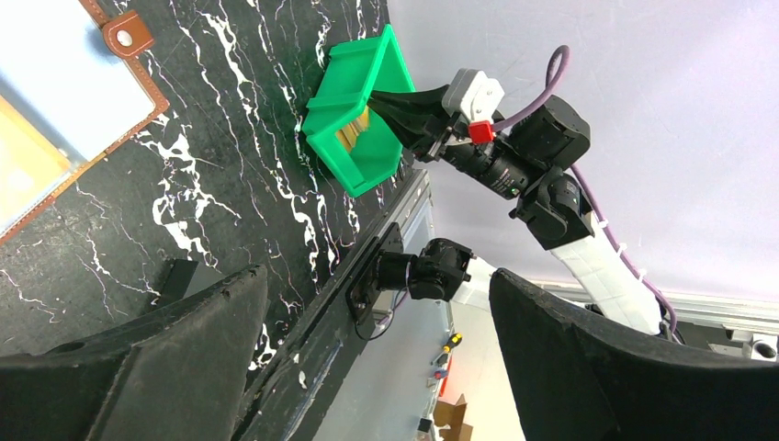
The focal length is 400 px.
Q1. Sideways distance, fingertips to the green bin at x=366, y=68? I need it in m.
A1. Left 0.017 m.

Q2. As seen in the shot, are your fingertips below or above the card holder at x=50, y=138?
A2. Below.

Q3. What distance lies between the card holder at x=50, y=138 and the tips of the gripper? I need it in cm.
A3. 21.8 cm.

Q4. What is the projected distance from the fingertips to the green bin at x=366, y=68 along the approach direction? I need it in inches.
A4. 14.2 in.

